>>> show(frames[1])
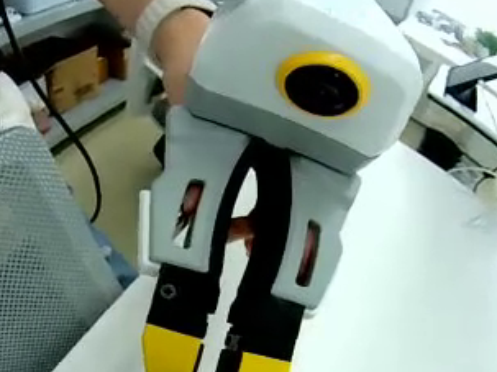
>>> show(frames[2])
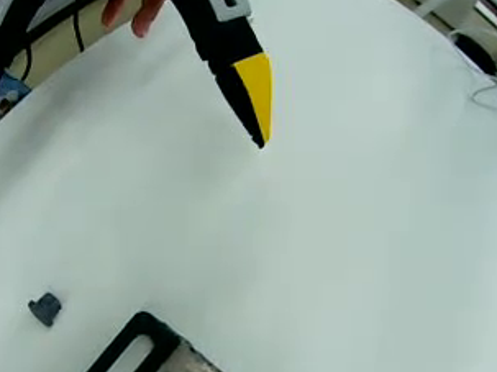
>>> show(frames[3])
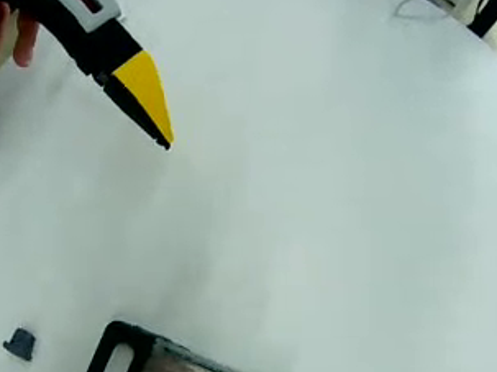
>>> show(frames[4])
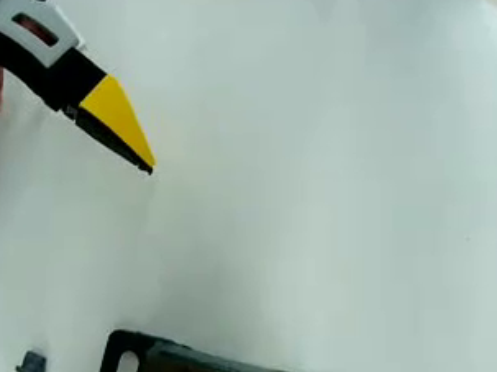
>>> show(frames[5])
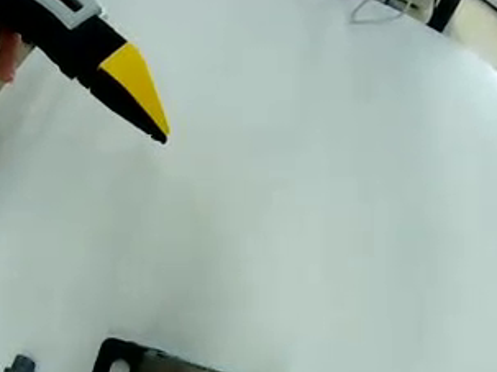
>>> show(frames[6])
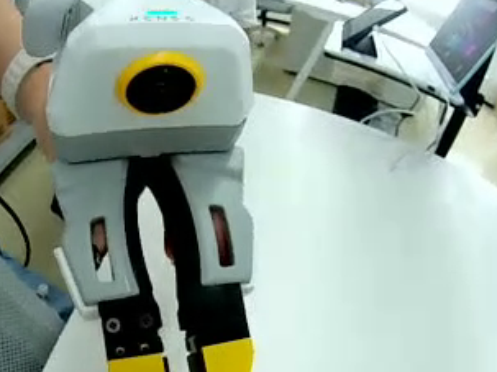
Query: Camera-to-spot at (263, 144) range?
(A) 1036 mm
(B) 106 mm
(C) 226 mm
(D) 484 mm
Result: D
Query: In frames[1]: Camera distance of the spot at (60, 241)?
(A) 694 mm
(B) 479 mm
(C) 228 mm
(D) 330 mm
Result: C
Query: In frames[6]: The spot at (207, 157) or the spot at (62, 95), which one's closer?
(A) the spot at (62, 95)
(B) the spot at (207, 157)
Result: A
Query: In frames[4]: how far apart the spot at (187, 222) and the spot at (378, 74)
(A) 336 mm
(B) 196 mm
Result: B
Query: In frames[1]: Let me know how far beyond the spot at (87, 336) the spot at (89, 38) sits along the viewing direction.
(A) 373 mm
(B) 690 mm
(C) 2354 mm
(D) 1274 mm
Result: D
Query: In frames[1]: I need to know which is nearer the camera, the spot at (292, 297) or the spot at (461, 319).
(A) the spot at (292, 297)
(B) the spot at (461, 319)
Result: A
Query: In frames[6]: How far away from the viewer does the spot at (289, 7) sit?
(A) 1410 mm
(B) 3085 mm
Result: B
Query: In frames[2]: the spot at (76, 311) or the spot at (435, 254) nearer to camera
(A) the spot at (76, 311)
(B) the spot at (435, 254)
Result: A
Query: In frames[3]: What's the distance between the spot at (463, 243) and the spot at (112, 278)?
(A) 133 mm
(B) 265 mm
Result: B
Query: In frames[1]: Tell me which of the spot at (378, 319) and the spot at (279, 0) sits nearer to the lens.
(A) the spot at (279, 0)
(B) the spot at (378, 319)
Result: A
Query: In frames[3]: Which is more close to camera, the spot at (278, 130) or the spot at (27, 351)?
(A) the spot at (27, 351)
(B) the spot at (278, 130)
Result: A
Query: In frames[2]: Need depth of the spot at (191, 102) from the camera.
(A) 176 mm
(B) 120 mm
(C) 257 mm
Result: C
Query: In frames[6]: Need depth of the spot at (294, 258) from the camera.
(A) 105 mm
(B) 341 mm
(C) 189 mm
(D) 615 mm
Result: B
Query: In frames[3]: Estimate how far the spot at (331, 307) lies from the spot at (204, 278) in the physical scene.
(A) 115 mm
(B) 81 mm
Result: B
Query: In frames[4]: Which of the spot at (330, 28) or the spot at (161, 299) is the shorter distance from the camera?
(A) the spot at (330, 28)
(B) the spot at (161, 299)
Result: B
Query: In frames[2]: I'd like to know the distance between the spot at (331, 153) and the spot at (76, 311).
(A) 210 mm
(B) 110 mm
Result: A
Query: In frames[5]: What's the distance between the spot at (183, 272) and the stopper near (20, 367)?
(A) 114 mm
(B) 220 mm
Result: A
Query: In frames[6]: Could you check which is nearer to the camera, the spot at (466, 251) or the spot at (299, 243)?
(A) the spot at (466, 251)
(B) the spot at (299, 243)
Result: B
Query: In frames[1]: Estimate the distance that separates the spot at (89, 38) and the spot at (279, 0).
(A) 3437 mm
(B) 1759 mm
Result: B
